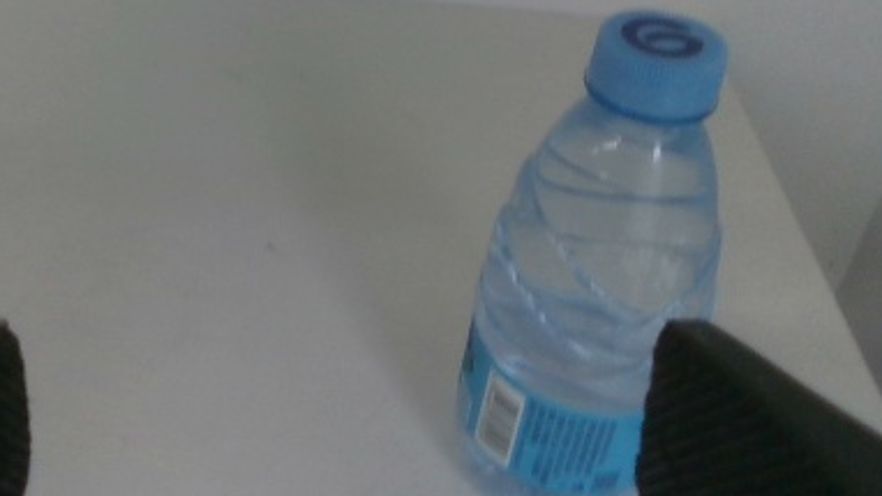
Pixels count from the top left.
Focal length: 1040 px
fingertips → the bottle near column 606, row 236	0.172 m
